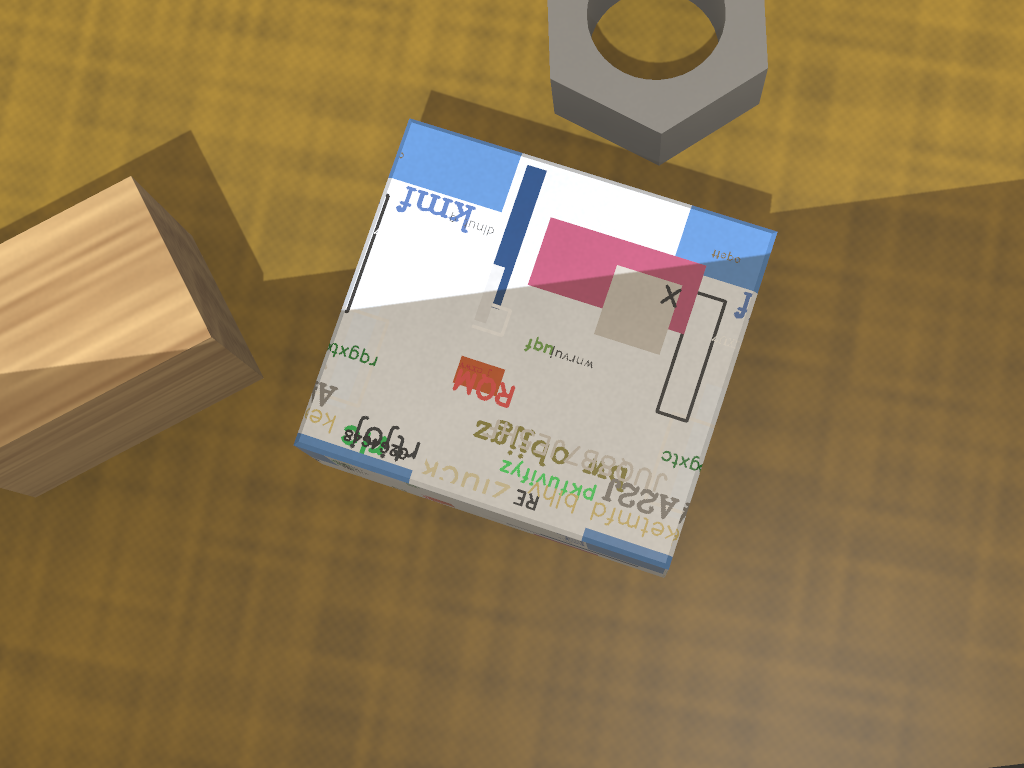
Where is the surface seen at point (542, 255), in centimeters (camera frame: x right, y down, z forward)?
(0.5, -2.2, 29.3)

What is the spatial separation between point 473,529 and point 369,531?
1.9 cm

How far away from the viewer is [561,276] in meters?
0.293

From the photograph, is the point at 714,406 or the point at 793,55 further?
the point at 793,55

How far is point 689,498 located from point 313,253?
0.294ft

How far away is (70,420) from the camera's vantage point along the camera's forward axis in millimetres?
288

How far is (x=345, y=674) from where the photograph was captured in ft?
1.033

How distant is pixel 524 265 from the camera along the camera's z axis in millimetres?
293

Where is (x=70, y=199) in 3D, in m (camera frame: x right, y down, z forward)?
(-0.084, -0.035, 0.332)

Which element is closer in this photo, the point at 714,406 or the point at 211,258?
the point at 714,406

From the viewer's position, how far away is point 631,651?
312 millimetres

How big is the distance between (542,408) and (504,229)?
0.031 m

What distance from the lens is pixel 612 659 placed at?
1.024 ft

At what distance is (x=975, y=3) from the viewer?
0.327 m

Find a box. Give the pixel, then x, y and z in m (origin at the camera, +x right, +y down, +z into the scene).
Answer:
(536, 346), at (0.004, -0.006, 0.291)

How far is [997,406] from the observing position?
0.315 m

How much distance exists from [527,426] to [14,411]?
8.4 cm

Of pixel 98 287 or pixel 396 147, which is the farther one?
pixel 396 147
